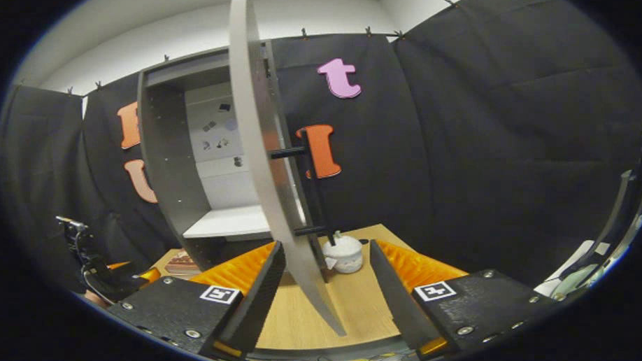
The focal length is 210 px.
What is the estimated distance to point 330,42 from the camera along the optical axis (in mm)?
835

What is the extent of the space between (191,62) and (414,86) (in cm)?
100.5

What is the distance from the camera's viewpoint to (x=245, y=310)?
6.7cm

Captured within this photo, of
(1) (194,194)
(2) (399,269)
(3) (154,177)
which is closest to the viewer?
(2) (399,269)

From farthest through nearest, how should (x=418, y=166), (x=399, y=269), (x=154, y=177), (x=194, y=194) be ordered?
(x=418, y=166) → (x=194, y=194) → (x=154, y=177) → (x=399, y=269)

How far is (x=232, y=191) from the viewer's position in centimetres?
85.6

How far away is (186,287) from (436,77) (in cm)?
112.7

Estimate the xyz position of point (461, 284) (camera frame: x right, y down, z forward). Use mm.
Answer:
(63, 55, 65)

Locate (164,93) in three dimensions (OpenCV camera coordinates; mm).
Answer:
(-538, -325, 497)

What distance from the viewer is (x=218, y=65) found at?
48.1 centimetres

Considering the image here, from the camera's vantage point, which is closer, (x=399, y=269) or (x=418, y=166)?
(x=399, y=269)

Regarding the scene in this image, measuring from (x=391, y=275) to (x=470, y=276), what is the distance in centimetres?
4.4

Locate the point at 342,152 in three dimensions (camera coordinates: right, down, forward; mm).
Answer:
(95, -142, 936)

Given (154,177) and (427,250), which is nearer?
(154,177)

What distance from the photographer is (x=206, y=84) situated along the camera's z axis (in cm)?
65.2

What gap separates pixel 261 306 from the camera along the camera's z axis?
8.4cm

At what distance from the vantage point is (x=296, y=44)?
81.6 centimetres

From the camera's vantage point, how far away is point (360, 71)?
0.879m

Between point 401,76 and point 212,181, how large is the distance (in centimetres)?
106.2

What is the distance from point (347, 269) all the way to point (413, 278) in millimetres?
561

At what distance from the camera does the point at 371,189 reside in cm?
97.5
